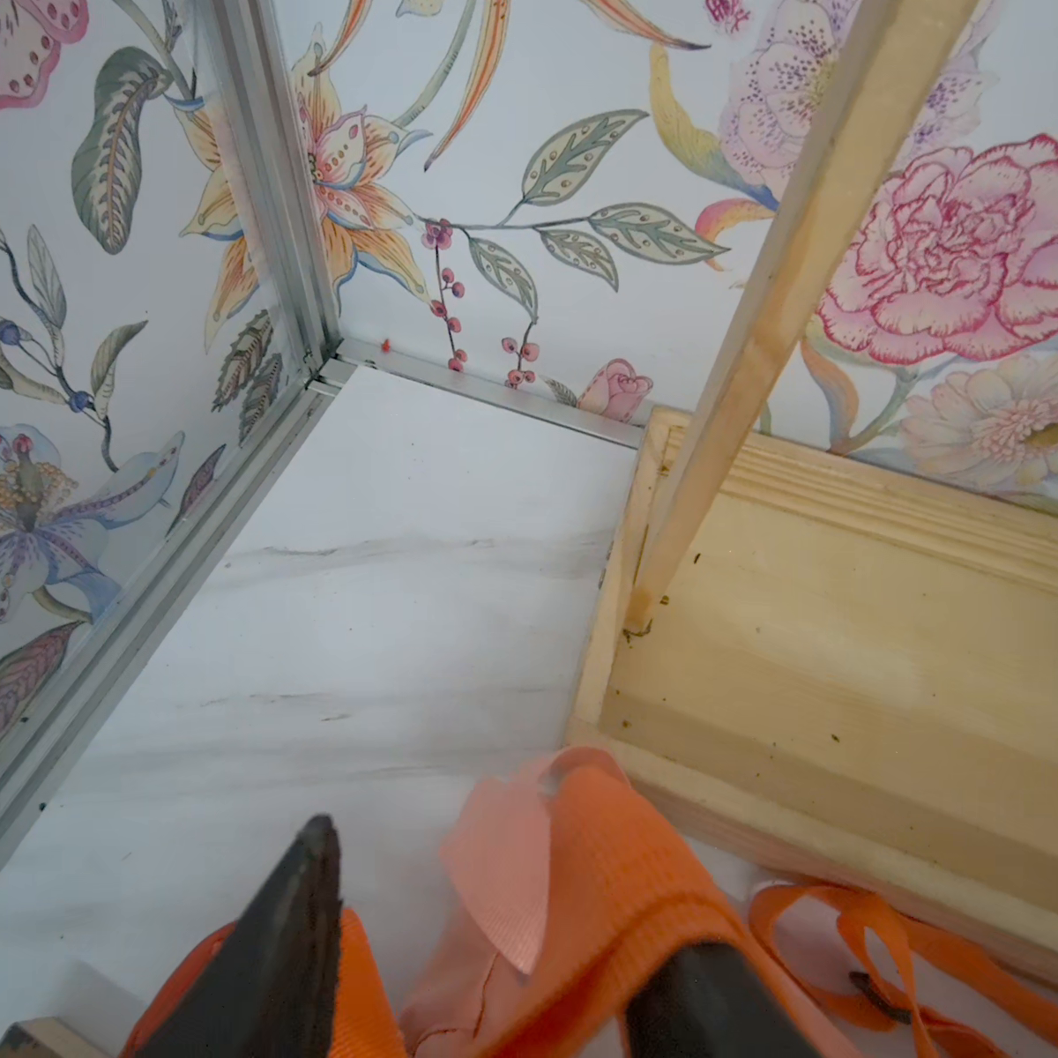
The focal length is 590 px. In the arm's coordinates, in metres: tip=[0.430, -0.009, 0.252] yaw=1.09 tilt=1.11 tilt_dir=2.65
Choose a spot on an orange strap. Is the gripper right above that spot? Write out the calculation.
Orange strap: at (614, 877)
Spot straight below the gripper: (467, 945)
Gap right in the picture ~ 0.016 m
Gap up in the picture ~ -0.006 m (measured parallel to the ground, though from here the point appears above the landing spot)
Picture right, in the arm's axes = (cos(yaw), sin(yaw)) = (cos(1.09), sin(1.09)) = (0.462, 0.887)
Picture up, in the arm's axes = (-sin(yaw), cos(yaw)) = (-0.887, 0.462)
Move = gap right * picture right + gap up * picture up = 0.016 * (0.462, 0.887) + (-0.006) * (-0.887, 0.462) = (0.013, 0.011) m
Target = tip + move = (0.430, -0.009) + (0.013, 0.011) = (0.443, 0.002) m
Distance to move = sqrt(0.013**2 + 0.011**2) = 0.017 m
Lined up (within 0.02 m)? 0.017 < 0.02, so yes
